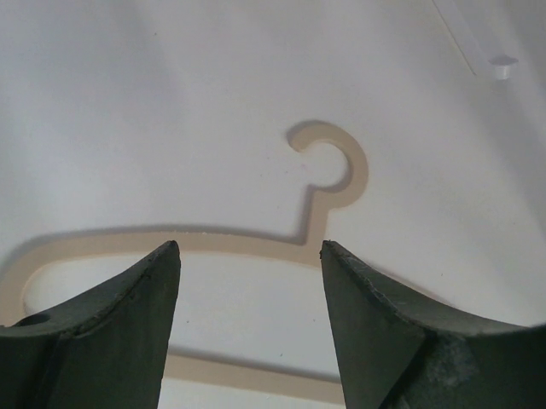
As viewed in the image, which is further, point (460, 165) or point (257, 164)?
point (460, 165)

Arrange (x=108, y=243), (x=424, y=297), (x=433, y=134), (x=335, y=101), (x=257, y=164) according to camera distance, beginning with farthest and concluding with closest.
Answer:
(x=433, y=134) > (x=335, y=101) > (x=257, y=164) > (x=108, y=243) > (x=424, y=297)

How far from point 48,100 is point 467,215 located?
15.11 inches

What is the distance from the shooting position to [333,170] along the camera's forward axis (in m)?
0.33

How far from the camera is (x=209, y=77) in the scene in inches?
12.52

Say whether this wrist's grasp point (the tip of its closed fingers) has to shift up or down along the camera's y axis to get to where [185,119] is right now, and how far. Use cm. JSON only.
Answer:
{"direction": "up", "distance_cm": 8.9}

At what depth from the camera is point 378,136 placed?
13.97 inches

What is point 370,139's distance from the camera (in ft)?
1.15

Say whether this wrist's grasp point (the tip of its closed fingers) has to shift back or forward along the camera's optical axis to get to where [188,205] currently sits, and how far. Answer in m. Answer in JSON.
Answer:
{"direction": "forward", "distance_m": 0.138}

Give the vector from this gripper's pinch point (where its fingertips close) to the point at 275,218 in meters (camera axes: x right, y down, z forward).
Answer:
(0.011, -0.007, 0.156)

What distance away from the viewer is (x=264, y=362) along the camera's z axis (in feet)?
0.91

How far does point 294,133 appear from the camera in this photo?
0.33 metres

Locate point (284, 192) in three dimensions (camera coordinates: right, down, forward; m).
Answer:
(0.009, -0.010, 0.313)

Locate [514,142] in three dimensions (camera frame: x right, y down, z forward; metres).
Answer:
(0.259, -0.066, 0.405)

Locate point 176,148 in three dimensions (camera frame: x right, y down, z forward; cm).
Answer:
(-7.9, -4.5, 29.4)

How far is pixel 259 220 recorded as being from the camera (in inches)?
11.85

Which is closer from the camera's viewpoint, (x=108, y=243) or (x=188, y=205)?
(x=108, y=243)

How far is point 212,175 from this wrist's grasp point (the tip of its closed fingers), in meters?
0.16

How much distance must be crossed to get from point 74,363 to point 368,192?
0.996 feet

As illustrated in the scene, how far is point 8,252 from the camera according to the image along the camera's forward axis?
0.24 m

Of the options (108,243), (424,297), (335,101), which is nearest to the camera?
(424,297)

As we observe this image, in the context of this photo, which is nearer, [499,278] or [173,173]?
[173,173]

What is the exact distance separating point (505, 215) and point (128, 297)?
395 millimetres

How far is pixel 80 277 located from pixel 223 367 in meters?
0.12

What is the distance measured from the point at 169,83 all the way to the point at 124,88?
0.121 feet

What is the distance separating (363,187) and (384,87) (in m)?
0.11

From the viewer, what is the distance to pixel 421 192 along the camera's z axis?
0.35 meters
